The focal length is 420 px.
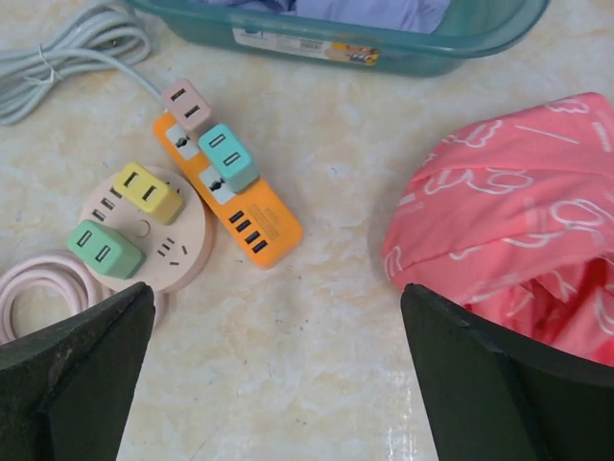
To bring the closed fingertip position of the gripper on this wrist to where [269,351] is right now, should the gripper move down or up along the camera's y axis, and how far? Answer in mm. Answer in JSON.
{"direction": "down", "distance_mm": 80}

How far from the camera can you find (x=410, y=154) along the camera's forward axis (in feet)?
1.24

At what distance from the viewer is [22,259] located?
35.9 cm

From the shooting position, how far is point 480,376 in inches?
3.63

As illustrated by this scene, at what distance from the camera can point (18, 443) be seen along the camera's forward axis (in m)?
0.07

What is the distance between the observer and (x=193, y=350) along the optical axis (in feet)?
1.13

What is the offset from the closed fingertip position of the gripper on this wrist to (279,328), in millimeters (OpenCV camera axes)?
(-14, 61, 200)

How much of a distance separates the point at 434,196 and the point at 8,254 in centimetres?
36.6

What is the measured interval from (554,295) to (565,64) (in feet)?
0.80

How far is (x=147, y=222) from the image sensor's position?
1.099ft

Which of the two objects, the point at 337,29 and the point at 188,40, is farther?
the point at 188,40

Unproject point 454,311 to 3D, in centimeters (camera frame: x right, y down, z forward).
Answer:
(4.0, 2.2, 11.4)

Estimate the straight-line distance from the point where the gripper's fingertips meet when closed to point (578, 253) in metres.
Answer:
0.18

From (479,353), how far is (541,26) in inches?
16.71

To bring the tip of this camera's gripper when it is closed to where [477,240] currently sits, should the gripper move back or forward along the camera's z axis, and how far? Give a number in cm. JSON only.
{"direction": "forward", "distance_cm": 11.3}

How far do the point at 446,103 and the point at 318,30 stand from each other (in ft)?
0.48

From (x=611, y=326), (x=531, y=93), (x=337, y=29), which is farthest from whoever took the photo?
(x=531, y=93)

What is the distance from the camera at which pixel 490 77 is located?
0.39 m

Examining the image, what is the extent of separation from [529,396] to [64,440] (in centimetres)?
9.3

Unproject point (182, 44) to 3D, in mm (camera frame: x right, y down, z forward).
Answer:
(-122, -181, 400)

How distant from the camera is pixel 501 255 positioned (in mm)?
257

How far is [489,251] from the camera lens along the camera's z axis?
0.849 ft

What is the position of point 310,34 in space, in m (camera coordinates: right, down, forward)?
(0.002, -0.148, 0.312)

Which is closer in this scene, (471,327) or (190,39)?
(471,327)

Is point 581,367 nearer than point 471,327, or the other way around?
point 581,367

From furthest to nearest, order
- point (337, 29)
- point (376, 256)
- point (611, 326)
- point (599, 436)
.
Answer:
point (376, 256) → point (337, 29) → point (611, 326) → point (599, 436)

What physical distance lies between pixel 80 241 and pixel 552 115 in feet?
1.17
